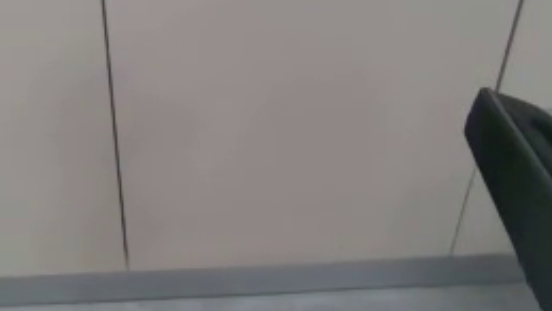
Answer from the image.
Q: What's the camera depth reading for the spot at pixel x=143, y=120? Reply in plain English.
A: It's 710 mm away.
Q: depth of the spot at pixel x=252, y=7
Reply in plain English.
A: The camera is 657 mm from the spot at pixel x=252, y=7.
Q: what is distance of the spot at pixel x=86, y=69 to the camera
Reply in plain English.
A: The depth is 659 mm.
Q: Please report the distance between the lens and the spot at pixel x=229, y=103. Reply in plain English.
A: The depth is 718 mm.
